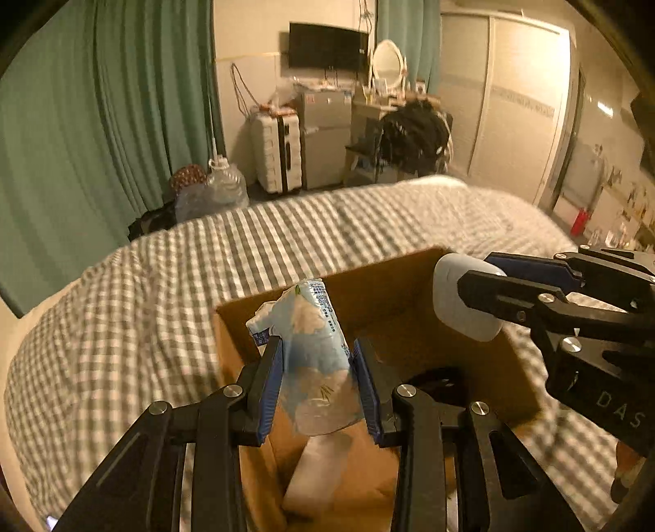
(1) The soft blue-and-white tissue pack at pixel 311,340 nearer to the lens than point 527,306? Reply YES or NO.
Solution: NO
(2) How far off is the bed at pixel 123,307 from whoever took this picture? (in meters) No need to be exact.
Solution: 0.23 meters
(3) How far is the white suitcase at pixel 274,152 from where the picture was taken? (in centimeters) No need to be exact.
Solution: 156 centimeters
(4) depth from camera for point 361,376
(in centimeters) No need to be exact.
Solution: 10 centimeters
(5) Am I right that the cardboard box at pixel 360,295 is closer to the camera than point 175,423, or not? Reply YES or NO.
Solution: NO
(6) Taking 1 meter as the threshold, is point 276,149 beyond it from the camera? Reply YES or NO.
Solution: YES
